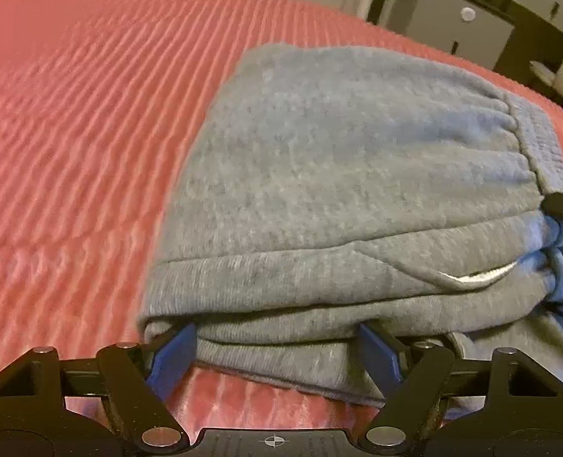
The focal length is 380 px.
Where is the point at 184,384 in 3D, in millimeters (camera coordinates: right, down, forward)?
(-43, 69, 154)

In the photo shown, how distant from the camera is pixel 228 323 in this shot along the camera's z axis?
0.463 ft

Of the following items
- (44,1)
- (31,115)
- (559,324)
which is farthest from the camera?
(44,1)

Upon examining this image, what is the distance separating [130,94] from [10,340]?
0.21 metres

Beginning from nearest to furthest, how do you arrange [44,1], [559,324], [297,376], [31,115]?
[297,376] < [559,324] < [31,115] < [44,1]

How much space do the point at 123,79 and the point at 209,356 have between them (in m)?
0.26

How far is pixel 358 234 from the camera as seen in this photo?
6.05 inches

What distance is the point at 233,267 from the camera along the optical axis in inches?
5.52

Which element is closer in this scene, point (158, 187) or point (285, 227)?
point (285, 227)

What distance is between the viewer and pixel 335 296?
14.0cm

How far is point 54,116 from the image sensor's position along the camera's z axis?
0.25m

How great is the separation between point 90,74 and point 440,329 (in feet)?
1.08

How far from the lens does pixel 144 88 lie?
11.33 inches

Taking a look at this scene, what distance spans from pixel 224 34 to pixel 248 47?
1.52 inches

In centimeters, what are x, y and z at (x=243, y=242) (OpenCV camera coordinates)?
(-1.5, 0.5, 14.8)

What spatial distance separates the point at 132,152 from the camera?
0.24 m

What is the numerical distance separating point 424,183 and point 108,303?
16.5 cm

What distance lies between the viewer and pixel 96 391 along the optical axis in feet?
0.27

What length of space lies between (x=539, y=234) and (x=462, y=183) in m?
0.05

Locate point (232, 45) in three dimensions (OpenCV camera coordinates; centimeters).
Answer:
(-5.0, -19.0, 36.0)

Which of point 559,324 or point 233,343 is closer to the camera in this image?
point 233,343

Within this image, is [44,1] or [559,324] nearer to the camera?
[559,324]

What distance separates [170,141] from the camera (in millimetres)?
251
